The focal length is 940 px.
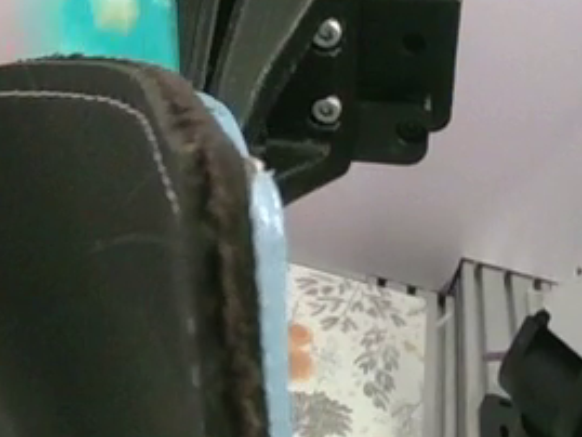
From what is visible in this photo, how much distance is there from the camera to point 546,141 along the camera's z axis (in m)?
0.89

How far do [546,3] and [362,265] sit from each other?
31.3 centimetres

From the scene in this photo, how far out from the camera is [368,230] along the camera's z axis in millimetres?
947

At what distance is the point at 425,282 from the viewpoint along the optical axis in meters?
0.97

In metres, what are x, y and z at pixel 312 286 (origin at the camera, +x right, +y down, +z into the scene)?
(0.018, 0.062, 0.864)

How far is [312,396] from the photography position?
0.73 metres

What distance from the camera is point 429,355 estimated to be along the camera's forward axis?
2.665ft

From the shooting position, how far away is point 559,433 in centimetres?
60.3

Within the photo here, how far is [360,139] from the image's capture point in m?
0.25

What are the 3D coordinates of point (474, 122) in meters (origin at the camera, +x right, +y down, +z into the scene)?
(0.170, -0.090, 0.886)

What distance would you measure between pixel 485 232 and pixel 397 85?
2.347ft

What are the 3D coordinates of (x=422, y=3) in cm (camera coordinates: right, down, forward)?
(3.2, -5.3, 23.3)

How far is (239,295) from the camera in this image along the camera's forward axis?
0.07 meters

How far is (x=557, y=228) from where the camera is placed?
934mm

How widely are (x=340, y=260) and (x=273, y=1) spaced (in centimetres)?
77.4
